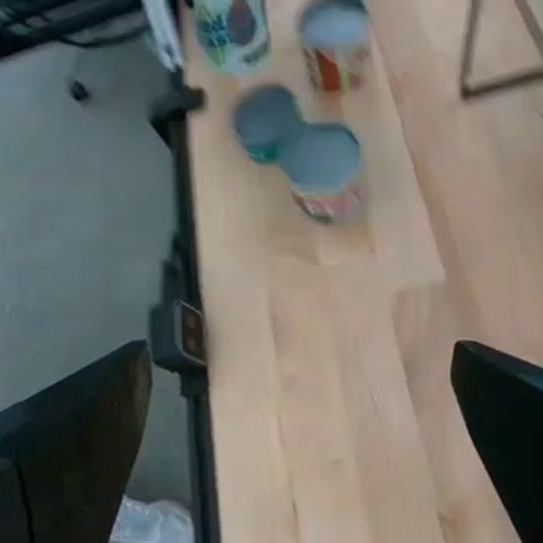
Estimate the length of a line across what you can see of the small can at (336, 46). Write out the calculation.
Actual size ≈ 5.9 cm
Edges: (302, 46), (368, 46)
Size in the image = 368 − 302 = 66 px
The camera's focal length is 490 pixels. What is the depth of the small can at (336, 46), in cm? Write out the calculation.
Depth = focal length × actual size / size in the image = 490 × 5.9 / 66 = 43.8 cm
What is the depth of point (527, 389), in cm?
8.2
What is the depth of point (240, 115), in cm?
44.2
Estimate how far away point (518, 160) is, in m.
0.38
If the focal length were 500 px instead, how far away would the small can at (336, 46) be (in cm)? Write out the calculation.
Depth = focal length × actual size / size in the image = 500 × 5.9 / 66 = 44.7 cm
